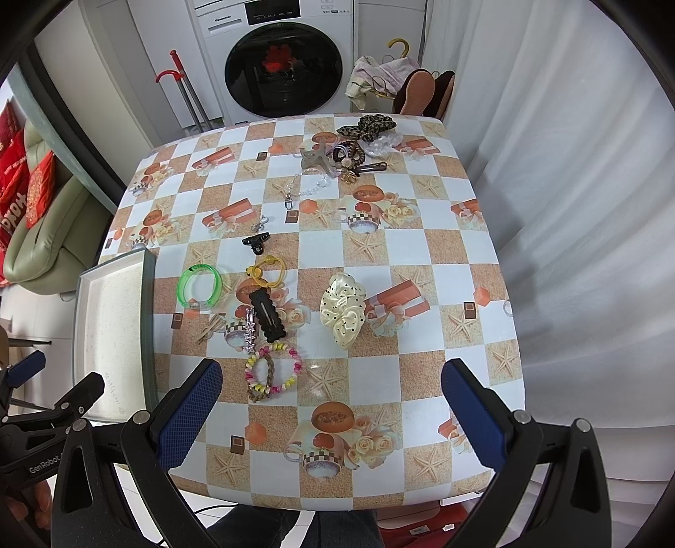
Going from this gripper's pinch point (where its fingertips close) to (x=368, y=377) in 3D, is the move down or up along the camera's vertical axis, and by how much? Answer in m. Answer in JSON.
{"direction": "down", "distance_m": 0.077}

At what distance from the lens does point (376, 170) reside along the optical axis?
440 mm

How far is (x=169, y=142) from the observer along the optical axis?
0.88 m

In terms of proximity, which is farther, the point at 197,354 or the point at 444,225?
the point at 444,225

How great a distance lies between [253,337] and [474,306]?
1.042 feet

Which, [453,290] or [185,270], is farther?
[185,270]

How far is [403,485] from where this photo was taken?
0.825 feet

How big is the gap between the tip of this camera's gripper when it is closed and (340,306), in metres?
0.17

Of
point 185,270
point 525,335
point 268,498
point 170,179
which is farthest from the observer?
point 525,335

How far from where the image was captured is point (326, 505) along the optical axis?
0.802ft

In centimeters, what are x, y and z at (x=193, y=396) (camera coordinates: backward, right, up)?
(-8.2, -5.2, -4.1)

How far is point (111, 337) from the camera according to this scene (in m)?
0.33

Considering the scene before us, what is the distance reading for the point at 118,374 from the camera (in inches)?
12.24

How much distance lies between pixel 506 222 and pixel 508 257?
0.11 meters

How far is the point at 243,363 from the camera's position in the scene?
0.33m

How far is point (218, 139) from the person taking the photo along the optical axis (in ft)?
1.62

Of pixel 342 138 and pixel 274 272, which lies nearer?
pixel 274 272

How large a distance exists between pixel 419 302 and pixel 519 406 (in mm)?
228

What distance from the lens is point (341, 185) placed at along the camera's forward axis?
429 millimetres

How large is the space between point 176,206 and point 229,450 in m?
0.44

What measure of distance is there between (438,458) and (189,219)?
552 mm

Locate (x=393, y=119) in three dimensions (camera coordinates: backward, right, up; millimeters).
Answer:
(-495, 145, 388)

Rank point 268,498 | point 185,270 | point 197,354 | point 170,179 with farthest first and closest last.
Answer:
point 170,179, point 185,270, point 197,354, point 268,498

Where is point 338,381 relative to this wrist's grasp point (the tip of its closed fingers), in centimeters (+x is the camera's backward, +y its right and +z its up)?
(-18.6, 0.8, -8.2)

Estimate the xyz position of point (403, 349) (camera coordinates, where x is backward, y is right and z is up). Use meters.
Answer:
(-0.326, 0.095, -0.081)

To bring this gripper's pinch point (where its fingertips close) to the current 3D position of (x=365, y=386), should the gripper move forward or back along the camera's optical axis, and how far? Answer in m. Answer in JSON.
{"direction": "forward", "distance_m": 0.182}

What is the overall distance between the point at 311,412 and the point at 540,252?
0.56 metres
